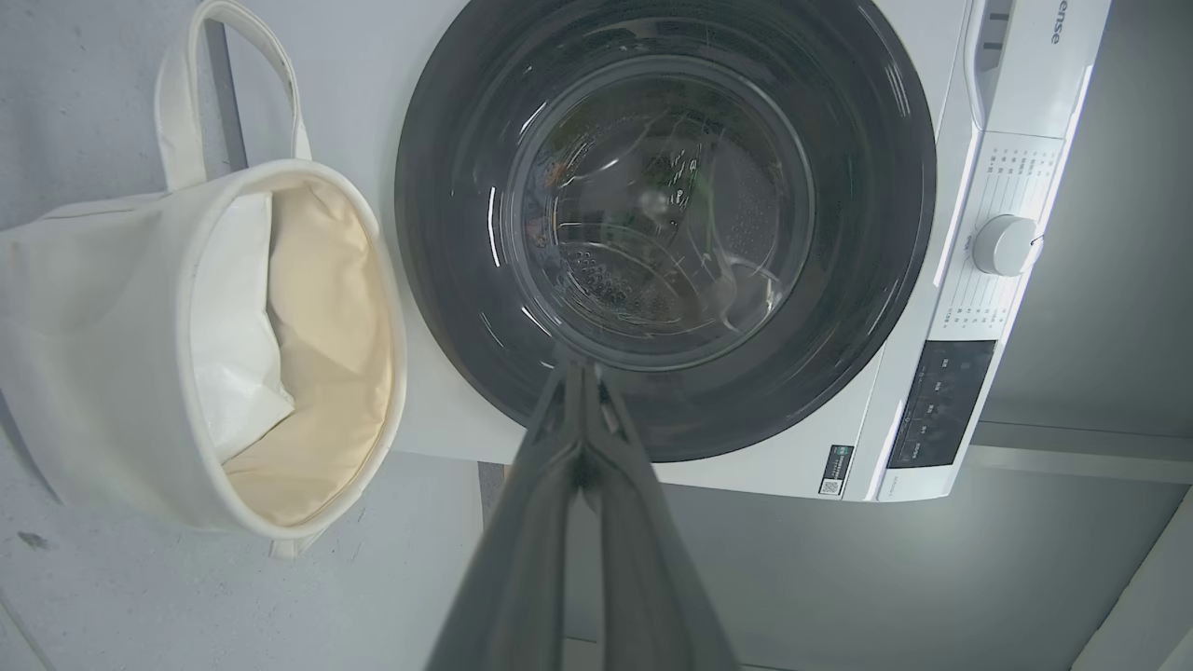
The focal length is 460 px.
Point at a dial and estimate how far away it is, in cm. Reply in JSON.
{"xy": [1005, 244], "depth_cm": 36.2}
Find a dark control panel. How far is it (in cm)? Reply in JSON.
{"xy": [937, 400], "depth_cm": 44.0}
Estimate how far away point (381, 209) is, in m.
0.499
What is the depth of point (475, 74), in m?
0.418
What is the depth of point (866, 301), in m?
0.422
